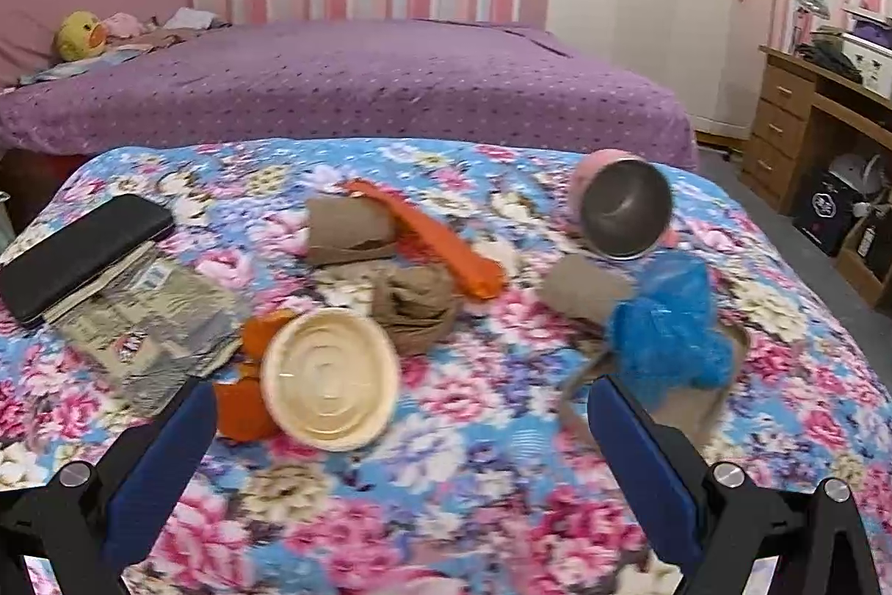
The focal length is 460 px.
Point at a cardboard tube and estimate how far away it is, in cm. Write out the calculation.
Location: (349, 231)
Opposite edges: (307, 230), (396, 230)
Span in the image = 396 − 307 = 89 px
True span ≈ 5.7 cm
Depth = focal length × true span ÷ span in the image = 460 × 5.7 ÷ 89 = 29.5 cm
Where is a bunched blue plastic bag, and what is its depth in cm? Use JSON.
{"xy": [669, 330], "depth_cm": 17.4}
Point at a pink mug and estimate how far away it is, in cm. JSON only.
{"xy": [625, 209], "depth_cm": 33.6}
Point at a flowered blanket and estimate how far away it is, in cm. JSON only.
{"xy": [401, 558], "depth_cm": 14.3}
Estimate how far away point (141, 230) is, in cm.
30.4
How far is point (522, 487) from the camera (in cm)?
16.9
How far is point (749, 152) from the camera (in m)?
1.801
